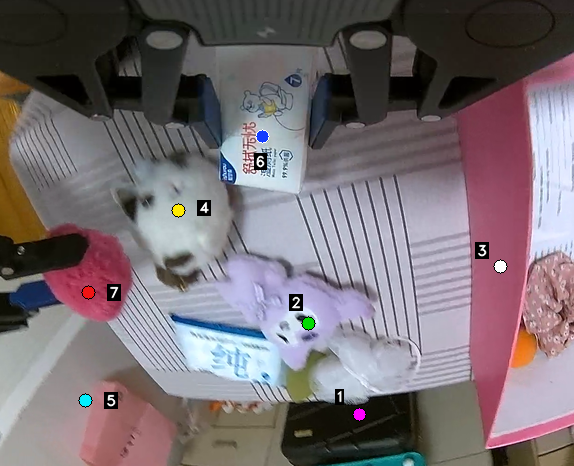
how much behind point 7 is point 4 I'd say 0.029 metres.
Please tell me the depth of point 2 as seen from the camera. Roughly 0.265 metres.
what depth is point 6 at 0.152 metres from the camera.
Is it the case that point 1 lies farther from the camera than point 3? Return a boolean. True
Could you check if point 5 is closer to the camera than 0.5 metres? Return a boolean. False
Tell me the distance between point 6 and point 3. It's about 0.146 metres.
